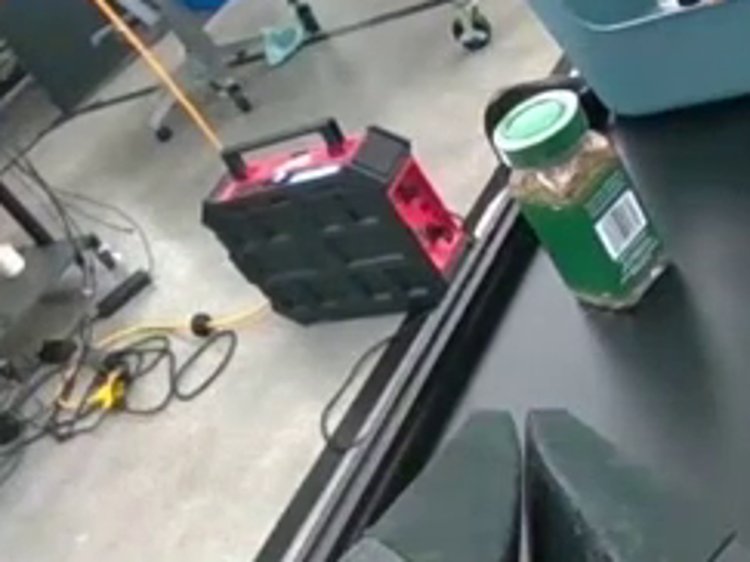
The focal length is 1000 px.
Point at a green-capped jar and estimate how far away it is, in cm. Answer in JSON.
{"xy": [575, 192], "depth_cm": 47.0}
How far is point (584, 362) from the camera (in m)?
0.49
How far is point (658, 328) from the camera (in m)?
0.48
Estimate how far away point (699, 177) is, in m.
0.56
